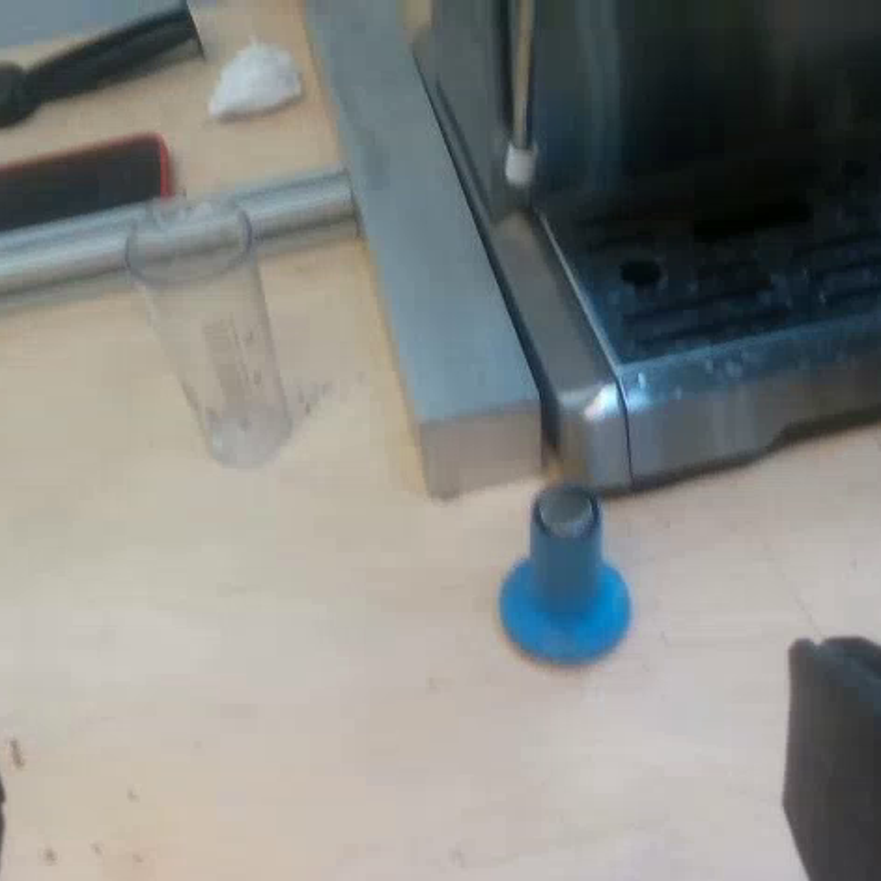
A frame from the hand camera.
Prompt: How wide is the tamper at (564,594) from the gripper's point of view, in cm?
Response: That'd be about 4.3 centimeters.

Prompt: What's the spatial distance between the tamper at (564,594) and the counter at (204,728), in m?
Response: Around 0.148 meters, point to point.

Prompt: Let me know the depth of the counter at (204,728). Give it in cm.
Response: Close to 43.9 centimeters.

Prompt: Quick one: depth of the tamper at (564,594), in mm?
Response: I'd say 414 millimeters.

